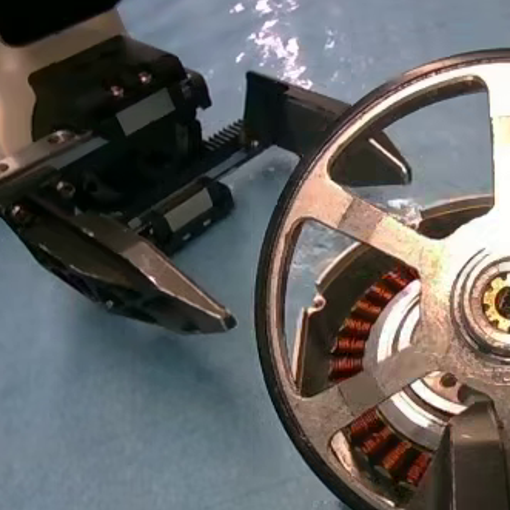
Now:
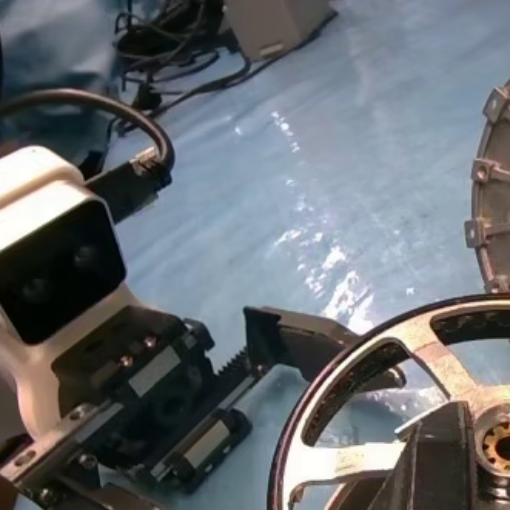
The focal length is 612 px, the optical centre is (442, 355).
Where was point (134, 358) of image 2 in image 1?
[126, 90]
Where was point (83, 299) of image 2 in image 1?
[72, 3]
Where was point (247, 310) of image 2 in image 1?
[250, 75]
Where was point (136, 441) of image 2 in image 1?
[111, 190]
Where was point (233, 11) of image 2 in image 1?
out of view
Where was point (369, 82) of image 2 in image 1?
out of view
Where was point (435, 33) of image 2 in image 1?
out of view
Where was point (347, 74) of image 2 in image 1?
out of view
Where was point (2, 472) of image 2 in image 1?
out of view
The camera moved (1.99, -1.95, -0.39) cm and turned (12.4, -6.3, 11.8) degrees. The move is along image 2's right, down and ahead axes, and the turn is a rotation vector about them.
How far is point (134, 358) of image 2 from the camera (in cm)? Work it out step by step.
In image 1: (126, 90)
Lens distortion: too large to triangulate
Estimated depth ~ 19.9 cm
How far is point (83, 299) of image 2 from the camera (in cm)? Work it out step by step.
In image 1: (72, 3)
Lens distortion: too large to triangulate
Estimated depth ~ 19.7 cm
